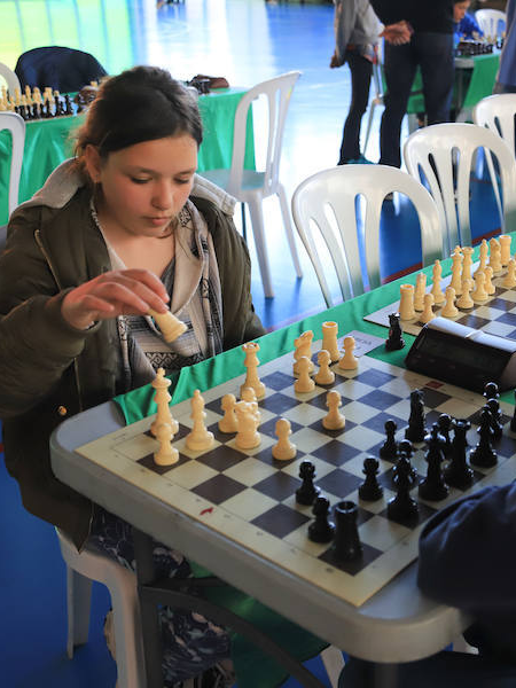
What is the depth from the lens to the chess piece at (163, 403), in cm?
132.1
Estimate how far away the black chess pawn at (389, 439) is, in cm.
125.4
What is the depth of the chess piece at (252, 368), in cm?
147.3
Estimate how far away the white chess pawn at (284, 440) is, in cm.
125.1
